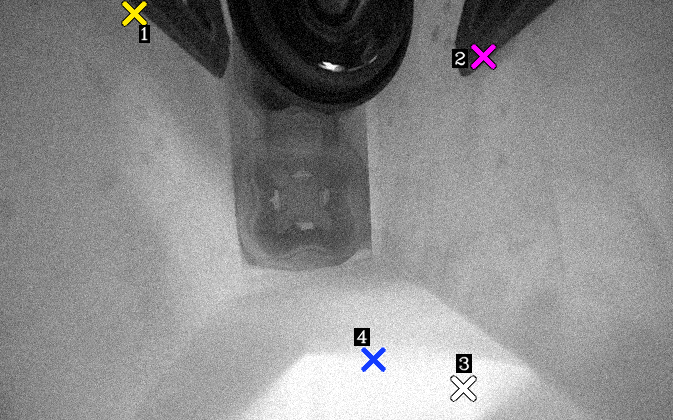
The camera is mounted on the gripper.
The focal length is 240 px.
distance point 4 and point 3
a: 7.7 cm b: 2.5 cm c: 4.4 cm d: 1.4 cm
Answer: b
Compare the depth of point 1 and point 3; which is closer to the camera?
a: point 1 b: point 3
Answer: b
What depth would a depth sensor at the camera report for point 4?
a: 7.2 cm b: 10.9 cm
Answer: a
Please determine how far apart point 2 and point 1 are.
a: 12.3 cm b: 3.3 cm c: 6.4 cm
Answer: a
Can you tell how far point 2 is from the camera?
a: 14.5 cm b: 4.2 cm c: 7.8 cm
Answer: c
